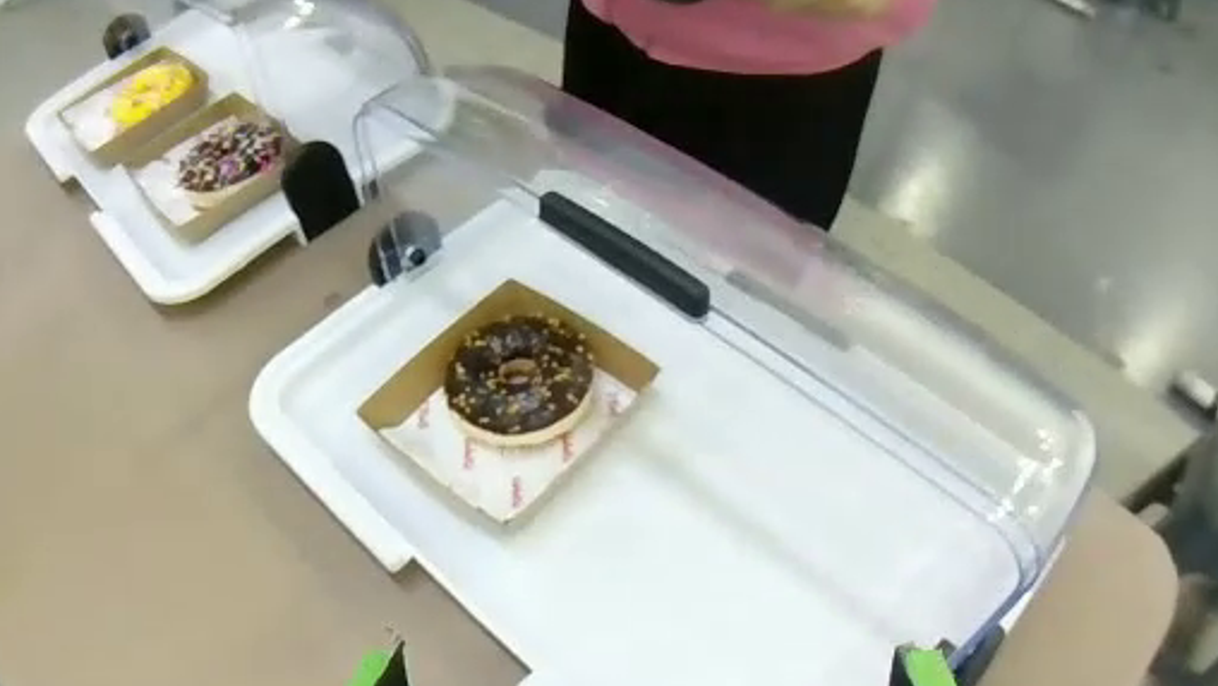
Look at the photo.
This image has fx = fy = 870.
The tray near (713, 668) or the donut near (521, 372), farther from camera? the donut
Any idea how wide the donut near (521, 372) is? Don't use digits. ninety-two millimetres
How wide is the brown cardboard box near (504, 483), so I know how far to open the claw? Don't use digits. one hundred thirty-nine millimetres
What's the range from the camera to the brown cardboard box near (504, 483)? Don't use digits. five hundred thirteen millimetres
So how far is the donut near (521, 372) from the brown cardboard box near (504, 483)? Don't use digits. seventy-one millimetres
